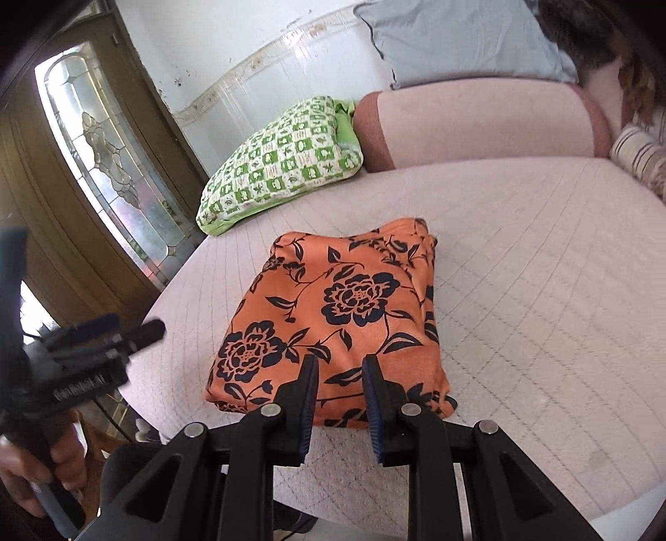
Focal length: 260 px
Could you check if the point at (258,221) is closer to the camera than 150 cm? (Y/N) Y.
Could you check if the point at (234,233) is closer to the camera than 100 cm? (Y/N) Y.
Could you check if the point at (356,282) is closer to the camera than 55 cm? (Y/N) Y.
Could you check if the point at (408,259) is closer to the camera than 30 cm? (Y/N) Y.
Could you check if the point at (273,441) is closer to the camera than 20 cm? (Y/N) Y.
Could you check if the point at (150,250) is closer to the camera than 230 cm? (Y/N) Y.
